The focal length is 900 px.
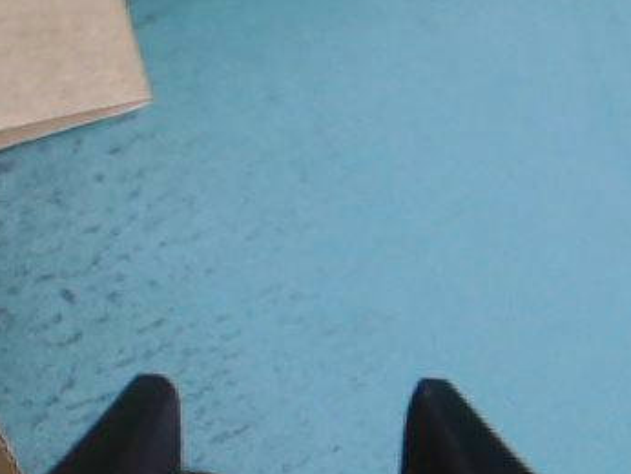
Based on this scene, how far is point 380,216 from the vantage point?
359mm

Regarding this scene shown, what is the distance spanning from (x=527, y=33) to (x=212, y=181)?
16.2 cm

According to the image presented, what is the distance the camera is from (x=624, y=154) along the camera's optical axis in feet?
1.388

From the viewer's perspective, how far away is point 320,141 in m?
0.345

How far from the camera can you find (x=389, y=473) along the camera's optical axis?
36.5 centimetres

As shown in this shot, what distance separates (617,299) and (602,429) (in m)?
0.059

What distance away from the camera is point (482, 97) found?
0.382 metres

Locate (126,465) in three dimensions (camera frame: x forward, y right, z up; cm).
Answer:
(9.3, -1.9, -2.4)

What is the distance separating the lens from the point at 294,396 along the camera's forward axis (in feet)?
1.126

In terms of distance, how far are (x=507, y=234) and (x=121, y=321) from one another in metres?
0.173

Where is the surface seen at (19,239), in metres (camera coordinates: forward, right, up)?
(0.291, -0.097, -0.001)

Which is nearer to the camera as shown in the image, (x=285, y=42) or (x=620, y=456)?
(x=285, y=42)

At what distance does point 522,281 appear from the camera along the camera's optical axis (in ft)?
1.297

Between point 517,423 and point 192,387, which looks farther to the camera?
point 517,423

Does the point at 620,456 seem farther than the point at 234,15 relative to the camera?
Yes

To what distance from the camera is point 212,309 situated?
1.067 ft

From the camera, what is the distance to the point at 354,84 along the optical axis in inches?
13.84

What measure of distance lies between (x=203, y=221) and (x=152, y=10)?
0.076m

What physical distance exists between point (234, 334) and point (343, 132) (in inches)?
3.50

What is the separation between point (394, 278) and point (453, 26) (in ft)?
0.352

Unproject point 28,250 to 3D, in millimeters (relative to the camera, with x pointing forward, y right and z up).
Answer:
(293, -94, -4)
